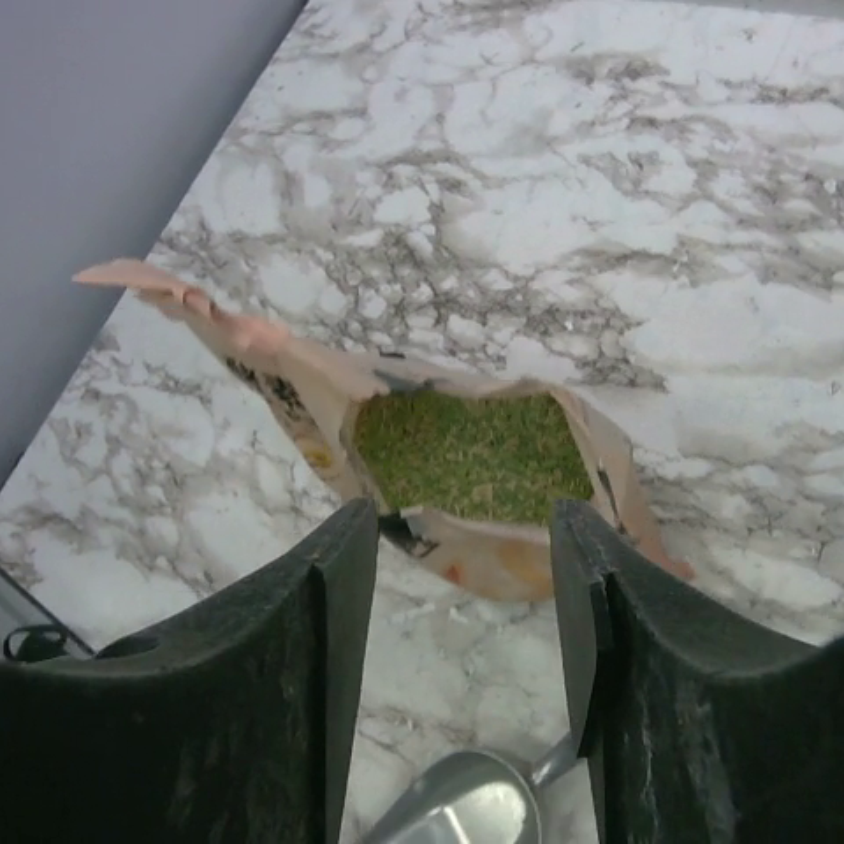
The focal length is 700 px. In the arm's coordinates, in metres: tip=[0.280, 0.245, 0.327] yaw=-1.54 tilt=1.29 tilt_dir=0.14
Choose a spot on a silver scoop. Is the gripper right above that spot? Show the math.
Silver scoop: at (470, 799)
Going straight down, the gripper lands at: (657, 634)
Gap right in the picture ≈ -0.121 m
Gap up in the picture ≈ -0.092 m
Picture right, in the arm's axes = (cos(yaw), sin(yaw)) = (cos(-1.54), sin(-1.54)) = (0.031, -1.000)
Picture up, in the arm's axes = (-sin(yaw), cos(yaw)) = (1.000, 0.031)
Move = gap right × picture right + gap up × picture up = -0.121 × (0.031, -1.000) + (-0.092) × (1.000, 0.031) = (-0.096, 0.118) m
Target = tip + move = (0.280, 0.245) + (-0.096, 0.118) = (0.184, 0.363) m
Distance to move = √((-0.096)² + 0.118²) = 0.152 m
Lined up (within 0.02 m)? 0.152 ≥ 0.02, so no
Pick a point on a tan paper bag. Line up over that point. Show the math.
Tan paper bag: at (475, 561)
Going straight down, the gripper lands at: (657, 634)
Gap right in the picture ≈ -0.060 m
Gap up in the picture ≈ 0.023 m
Picture right, in the arm's axes = (cos(yaw), sin(yaw)) = (cos(-1.54), sin(-1.54)) = (0.031, -1.000)
Picture up, in the arm's axes = (-sin(yaw), cos(yaw)) = (1.000, 0.031)
Move = gap right × picture right + gap up × picture up = -0.060 × (0.031, -1.000) + 0.023 × (1.000, 0.031) = (0.021, 0.061) m
Target = tip + move = (0.280, 0.245) + (0.021, 0.061) = (0.301, 0.306) m
Distance to move = √(0.021² + 0.061²) = 0.065 m
Lined up before the move (within 0.02 m)? 0.065 ≥ 0.02, so no
